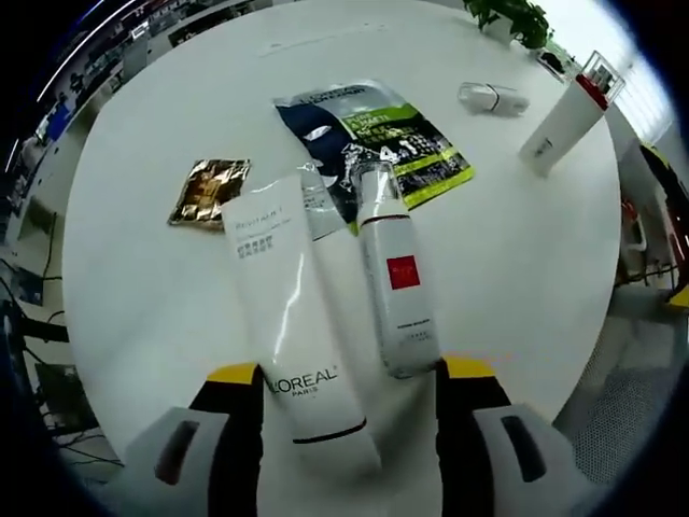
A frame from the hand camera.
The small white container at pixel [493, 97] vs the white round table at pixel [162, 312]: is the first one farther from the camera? yes
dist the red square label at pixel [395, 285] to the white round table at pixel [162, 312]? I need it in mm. 168
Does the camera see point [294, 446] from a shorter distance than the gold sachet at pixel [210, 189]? yes
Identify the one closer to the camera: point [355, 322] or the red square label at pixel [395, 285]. red square label at pixel [395, 285]
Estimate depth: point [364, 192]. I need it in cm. 12.7
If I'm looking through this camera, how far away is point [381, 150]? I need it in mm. 160
